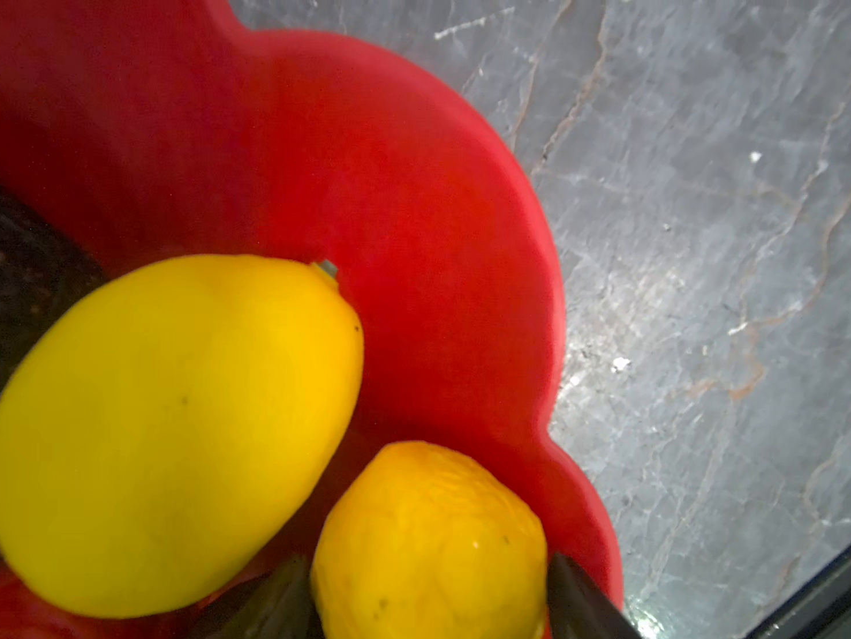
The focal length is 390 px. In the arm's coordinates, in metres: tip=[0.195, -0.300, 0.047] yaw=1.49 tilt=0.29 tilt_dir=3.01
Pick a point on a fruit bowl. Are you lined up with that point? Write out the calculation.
Fruit bowl: at (407, 228)
Spot straight below the gripper: (425, 482)
Offset right in the picture ≈ -0.004 m
Offset up in the picture ≈ 0.077 m
Picture right, in the arm's axes = (cos(yaw), sin(yaw)) = (cos(1.49), sin(1.49)) = (0.081, 0.997)
Picture up, in the arm's axes = (-sin(yaw), cos(yaw)) = (-0.997, 0.081)
Move = offset right * picture right + offset up * picture up = -0.004 * (0.081, 0.997) + 0.077 * (-0.997, 0.081) = (-0.077, 0.002) m
New position = tip + move = (0.195, -0.300) + (-0.077, 0.002) = (0.118, -0.298) m
Distance to move = sqrt((-0.077)^2 + 0.002^2) = 0.077 m
Lined up (within 0.02 m)? 0.077 >= 0.02, so no
